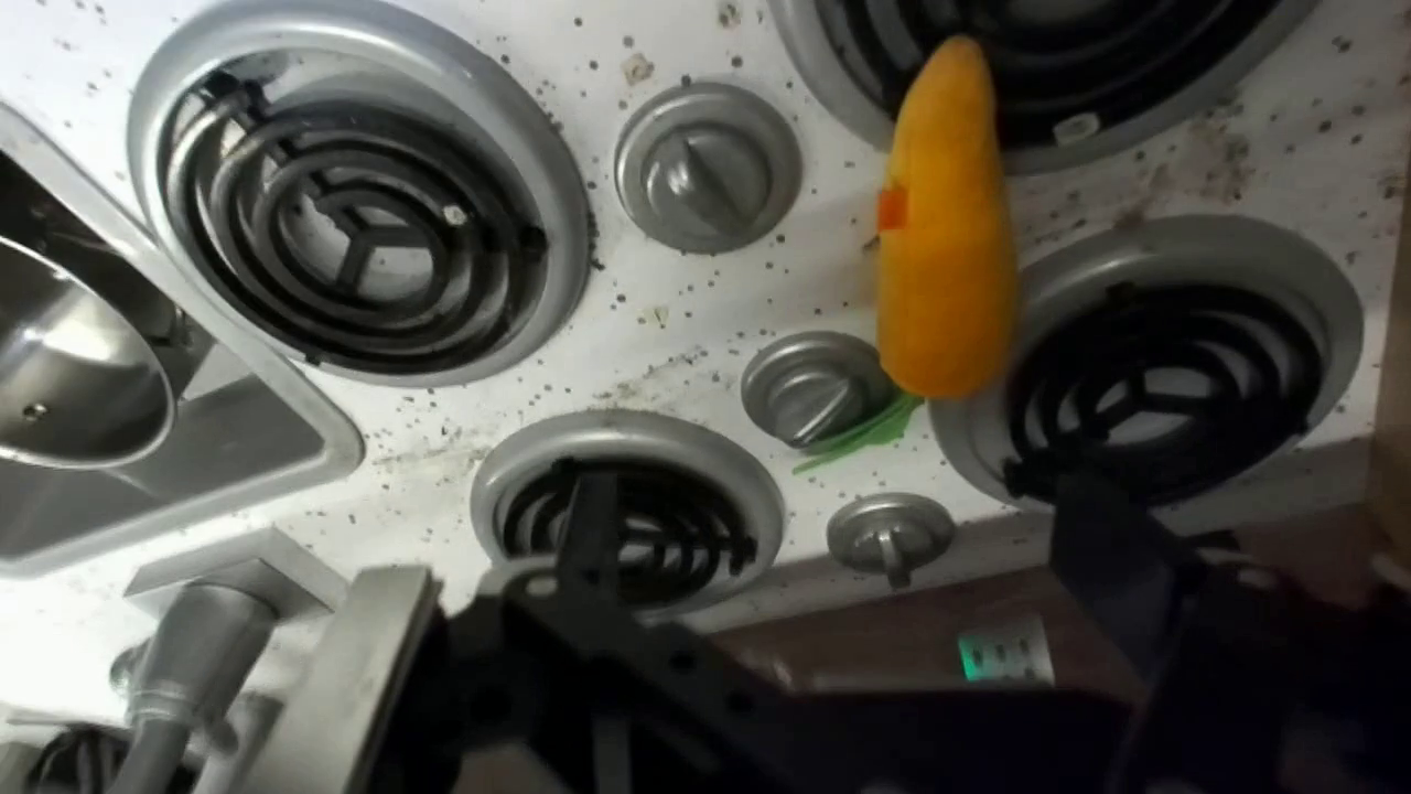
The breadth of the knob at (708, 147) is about 5.3 centimetres.
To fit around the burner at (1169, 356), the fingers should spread 10.1 centimetres.
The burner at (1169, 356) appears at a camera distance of 26.2 centimetres.
